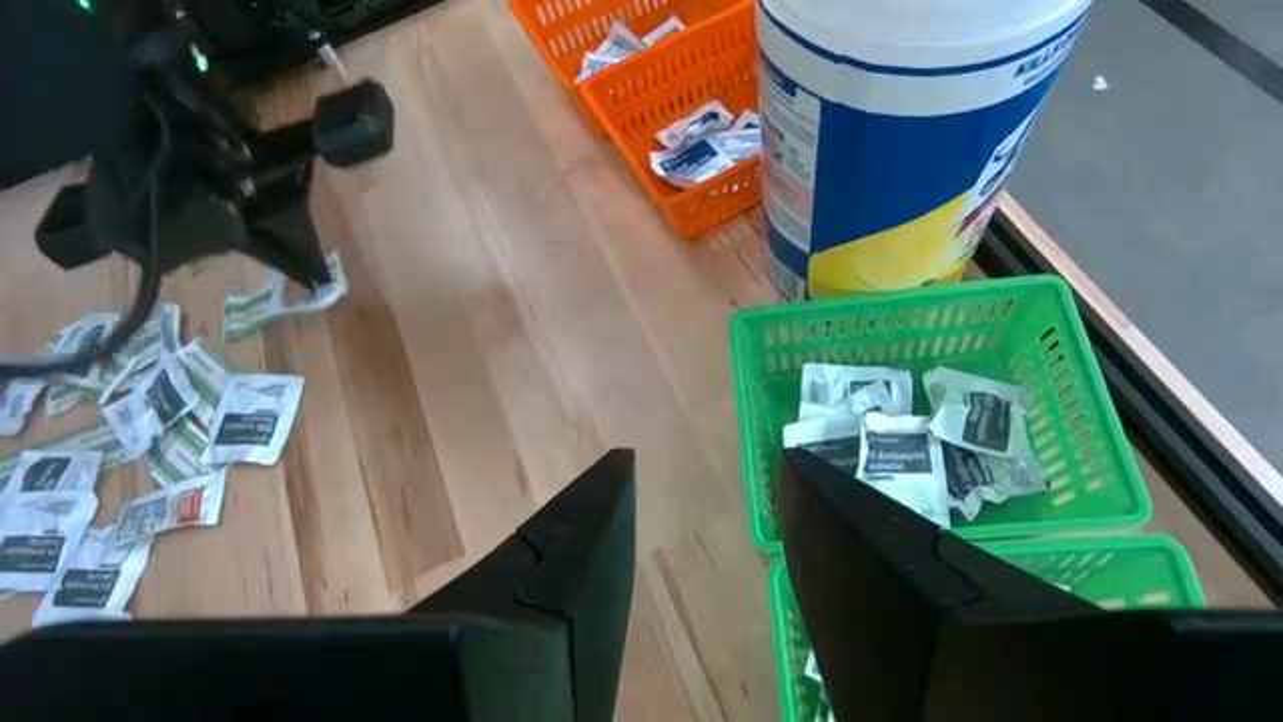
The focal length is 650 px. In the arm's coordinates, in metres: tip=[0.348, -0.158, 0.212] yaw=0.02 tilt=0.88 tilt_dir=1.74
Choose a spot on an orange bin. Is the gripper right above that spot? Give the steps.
Orange bin: pixel (696, 69)
Spot straight below the gripper: (764, 627)
Error right in the picture ≈ -0.013 m
Error up in the picture ≈ 0.327 m
Picture right, in the arm's axes = (cos(yaw), sin(yaw)) = (cos(0.02), sin(0.02)) = (1.000, 0.020)
Picture up, in the arm's axes = (-sin(yaw), cos(yaw)) = (-0.020, 1.000)
Move = error right × picture right + error up × picture up = -0.013 × (1.000, 0.020) + 0.327 × (-0.020, 1.000) = (-0.020, 0.327) m
New position = tip + move = (0.348, -0.158) + (-0.020, 0.327) = (0.328, 0.169) m
Length of the move = √((-0.020)² + 0.327²) = 0.328 m
Lined up (within 0.02 m)? 0.328 ≥ 0.02, so no
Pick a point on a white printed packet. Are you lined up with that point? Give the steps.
White printed packet: pixel (255, 412)
Spot straight below the gripper: (764, 627)
Error right in the picture ≈ -0.293 m
Error up in the picture ≈ 0.124 m
Picture right, in the arm's axes = (cos(yaw), sin(yaw)) = (cos(0.02), sin(0.02)) = (1.000, 0.020)
Picture up, in the arm's axes = (-sin(yaw), cos(yaw)) = (-0.020, 1.000)
Move = error right × picture right + error up × picture up = -0.293 × (1.000, 0.020) + 0.124 × (-0.020, 1.000) = (-0.295, 0.118) m
New position = tip + move = (0.348, -0.158) + (-0.295, 0.118) = (0.053, -0.040) m
Length of the move = √((-0.295)² + 0.118²) = 0.318 m
Lined up (within 0.02 m)? 0.318 ≥ 0.02, so no
